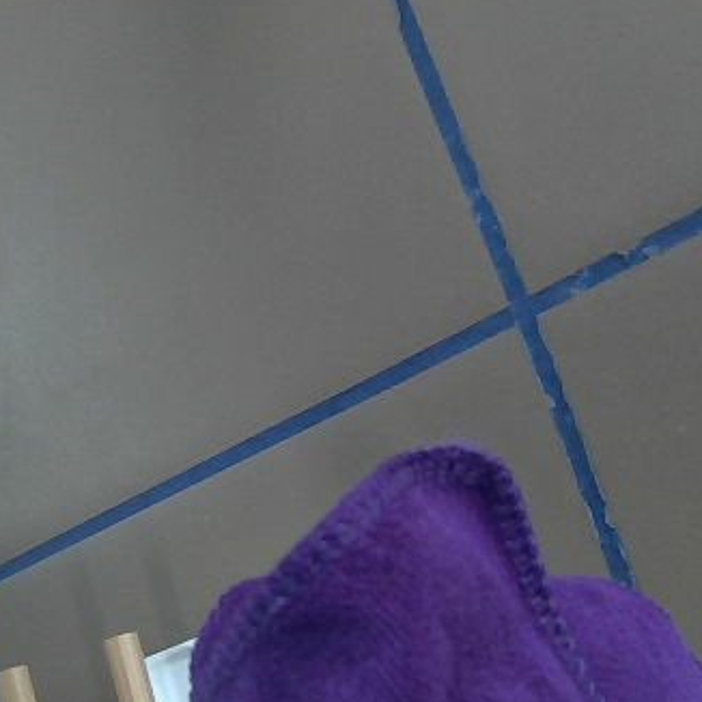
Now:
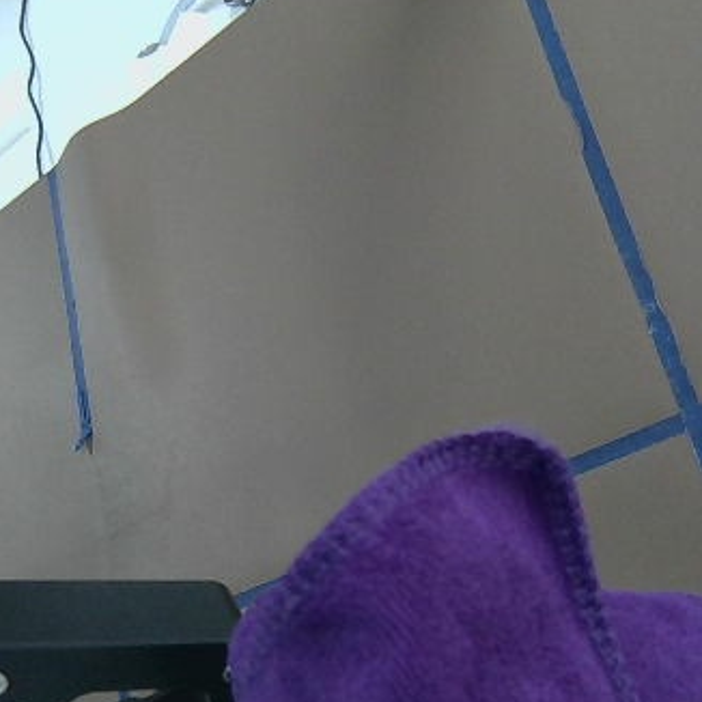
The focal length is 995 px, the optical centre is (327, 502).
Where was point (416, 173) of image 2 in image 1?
[232, 57]
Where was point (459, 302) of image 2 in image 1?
[285, 198]
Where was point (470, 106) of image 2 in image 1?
out of view
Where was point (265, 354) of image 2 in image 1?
[93, 264]
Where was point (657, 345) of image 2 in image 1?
[484, 235]
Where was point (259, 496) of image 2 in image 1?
[99, 417]
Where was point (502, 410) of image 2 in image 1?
[336, 312]
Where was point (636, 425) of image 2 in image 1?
[467, 321]
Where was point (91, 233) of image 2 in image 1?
out of view
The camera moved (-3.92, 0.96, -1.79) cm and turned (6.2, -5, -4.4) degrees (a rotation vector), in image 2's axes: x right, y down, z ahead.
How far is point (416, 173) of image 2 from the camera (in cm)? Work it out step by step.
In image 1: (232, 57)
Lens distortion: small
With the camera's turn undone = (232, 57) rotated by (-6.2, 5, 4.4) degrees = (350, 179)
Shift in x = 350 - 416 = -66 px
Pixels from centre = 350 - 327 = 23 px
Depth = (focal length * move right - pixels from centre * move ahead) / shift = (995 * (-3.92) - 23 * (-1.79)) / (-66) = (-3900.4 - (-41.17)) / (-66) = -3859.23 / (-66) = 58.5 cm
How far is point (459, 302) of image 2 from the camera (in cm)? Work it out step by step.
In image 1: (285, 198)
Lens distortion: small
With the camera's turn undone = (285, 198) rotated by (-6.2, 5, 4.4) degrees = (391, 313)
Shift in x = 391 - 459 = -68 px
Pixels from centre = 391 - 327 = 64 px
Depth = (focal length * move right - pixels from centre * move ahead) / shift = (995 * (-3.92) - 64 * (-1.79)) / (-68) = (-3900.4 - (-114.56)) / (-68) = -3785.84 / (-68) = 55.7 cm
